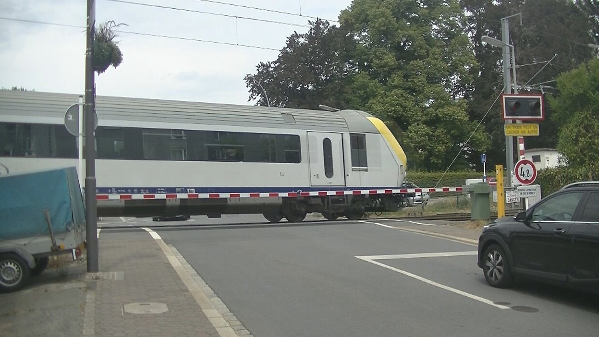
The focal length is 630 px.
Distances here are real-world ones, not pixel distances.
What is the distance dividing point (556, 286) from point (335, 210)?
1443 centimetres

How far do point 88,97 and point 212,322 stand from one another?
4717 millimetres

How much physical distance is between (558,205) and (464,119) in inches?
1497

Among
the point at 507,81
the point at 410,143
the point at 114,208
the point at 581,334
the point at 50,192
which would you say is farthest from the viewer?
the point at 410,143

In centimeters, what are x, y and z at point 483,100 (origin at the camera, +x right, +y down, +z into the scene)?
(1507, -555, 5130)

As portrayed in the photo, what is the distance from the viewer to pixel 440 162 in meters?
46.2

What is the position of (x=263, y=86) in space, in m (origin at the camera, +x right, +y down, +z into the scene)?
(-2.56, -5.90, 45.33)

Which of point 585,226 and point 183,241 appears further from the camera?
point 183,241

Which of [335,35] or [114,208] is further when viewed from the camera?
[335,35]

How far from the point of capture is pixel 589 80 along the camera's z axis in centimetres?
3093

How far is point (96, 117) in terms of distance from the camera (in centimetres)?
1050

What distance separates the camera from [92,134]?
10114mm

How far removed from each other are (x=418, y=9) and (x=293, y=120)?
27765mm

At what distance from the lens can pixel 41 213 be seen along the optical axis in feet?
30.7

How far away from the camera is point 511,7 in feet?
178

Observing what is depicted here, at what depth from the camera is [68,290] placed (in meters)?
8.95

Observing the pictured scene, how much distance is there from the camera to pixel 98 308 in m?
7.89

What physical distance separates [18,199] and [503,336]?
6.98m

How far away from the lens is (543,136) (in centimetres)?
5312

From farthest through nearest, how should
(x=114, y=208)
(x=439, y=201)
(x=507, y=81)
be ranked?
(x=439, y=201)
(x=507, y=81)
(x=114, y=208)

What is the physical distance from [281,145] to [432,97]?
2617 cm

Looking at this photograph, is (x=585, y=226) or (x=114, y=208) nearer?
(x=585, y=226)

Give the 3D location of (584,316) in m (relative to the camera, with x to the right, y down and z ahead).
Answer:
(3.57, 1.85, 7.84)
